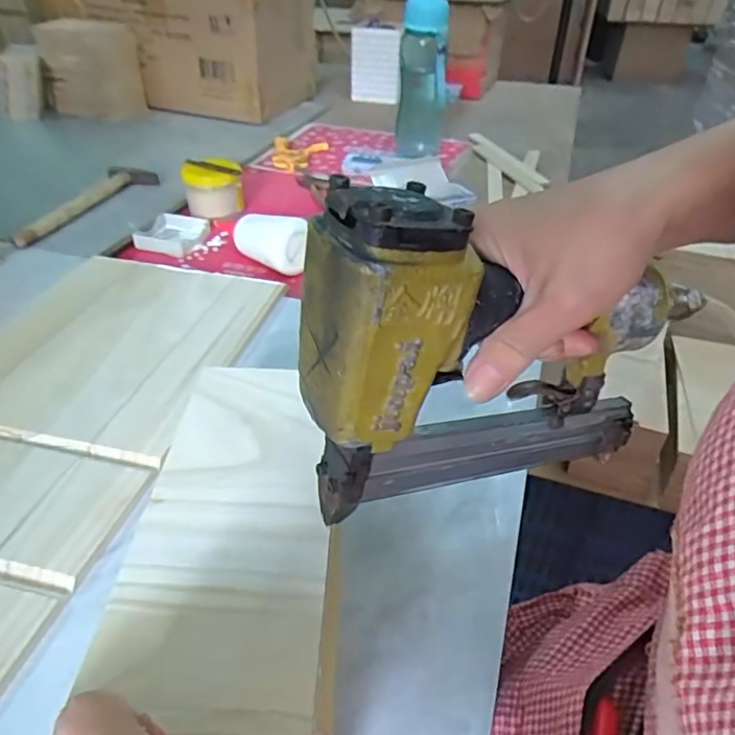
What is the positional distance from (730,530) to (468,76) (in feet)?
4.665

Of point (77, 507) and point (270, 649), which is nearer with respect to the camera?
point (270, 649)

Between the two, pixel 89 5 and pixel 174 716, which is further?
pixel 89 5

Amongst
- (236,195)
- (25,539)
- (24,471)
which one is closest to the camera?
(25,539)

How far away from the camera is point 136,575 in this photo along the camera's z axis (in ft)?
0.918

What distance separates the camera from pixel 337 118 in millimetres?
1299

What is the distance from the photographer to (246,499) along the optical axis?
1.050ft

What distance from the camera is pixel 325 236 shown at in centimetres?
22.5

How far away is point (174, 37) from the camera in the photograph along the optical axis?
1.080 m

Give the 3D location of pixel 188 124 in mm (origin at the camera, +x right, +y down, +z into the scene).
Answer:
(-329, -445, 1076)

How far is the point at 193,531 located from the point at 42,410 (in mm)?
218

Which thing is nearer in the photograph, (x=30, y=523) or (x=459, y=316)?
(x=459, y=316)

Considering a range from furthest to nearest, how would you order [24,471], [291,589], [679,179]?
[24,471] > [291,589] > [679,179]

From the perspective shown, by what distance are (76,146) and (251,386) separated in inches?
33.55

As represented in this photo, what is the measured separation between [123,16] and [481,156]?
717 millimetres

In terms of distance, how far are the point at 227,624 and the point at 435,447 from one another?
0.133 metres

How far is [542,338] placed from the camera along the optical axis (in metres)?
0.256

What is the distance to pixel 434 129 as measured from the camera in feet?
3.735

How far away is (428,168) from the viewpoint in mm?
930

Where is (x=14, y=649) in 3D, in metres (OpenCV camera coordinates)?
(-0.188, 0.150, 0.305)

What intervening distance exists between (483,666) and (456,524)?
92 millimetres

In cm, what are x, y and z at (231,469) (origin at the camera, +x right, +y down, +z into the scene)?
(-7.9, 5.9, 33.7)

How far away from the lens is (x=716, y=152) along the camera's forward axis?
0.257m
